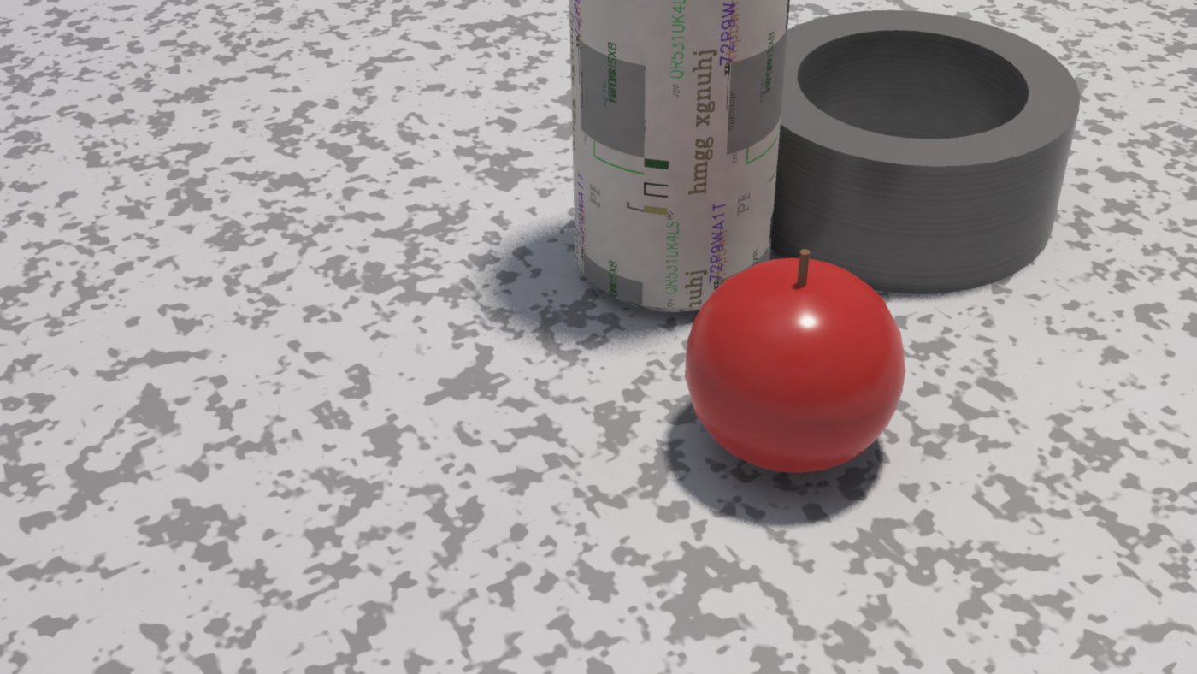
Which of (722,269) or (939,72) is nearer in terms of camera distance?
(722,269)

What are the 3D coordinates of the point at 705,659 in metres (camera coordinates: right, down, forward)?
(0.026, 0.078, 0.348)

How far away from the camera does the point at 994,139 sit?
0.446 m

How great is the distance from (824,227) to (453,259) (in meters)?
0.124

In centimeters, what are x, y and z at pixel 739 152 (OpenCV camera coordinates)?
(4.1, -5.4, 42.0)

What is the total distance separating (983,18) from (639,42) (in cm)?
28.1

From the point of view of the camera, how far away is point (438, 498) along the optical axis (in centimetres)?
39.2

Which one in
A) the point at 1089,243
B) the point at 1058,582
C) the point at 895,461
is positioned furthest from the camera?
the point at 1089,243

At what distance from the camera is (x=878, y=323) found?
1.225ft

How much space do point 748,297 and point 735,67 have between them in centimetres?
7.0

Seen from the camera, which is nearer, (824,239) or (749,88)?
(749,88)

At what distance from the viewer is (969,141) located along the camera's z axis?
446mm

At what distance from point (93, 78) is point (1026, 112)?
0.368 meters

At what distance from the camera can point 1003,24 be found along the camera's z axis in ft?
2.023

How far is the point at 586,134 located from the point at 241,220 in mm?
143

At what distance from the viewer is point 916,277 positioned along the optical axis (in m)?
0.460

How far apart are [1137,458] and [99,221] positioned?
35.0cm

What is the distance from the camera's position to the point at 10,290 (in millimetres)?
470

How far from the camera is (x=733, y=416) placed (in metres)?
0.373

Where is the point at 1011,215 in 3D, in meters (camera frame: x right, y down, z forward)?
(0.131, -0.039, 0.453)

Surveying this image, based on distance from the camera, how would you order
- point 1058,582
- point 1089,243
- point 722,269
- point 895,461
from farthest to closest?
point 1089,243, point 722,269, point 895,461, point 1058,582

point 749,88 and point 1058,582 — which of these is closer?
point 1058,582

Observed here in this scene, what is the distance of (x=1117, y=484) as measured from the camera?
1.292ft
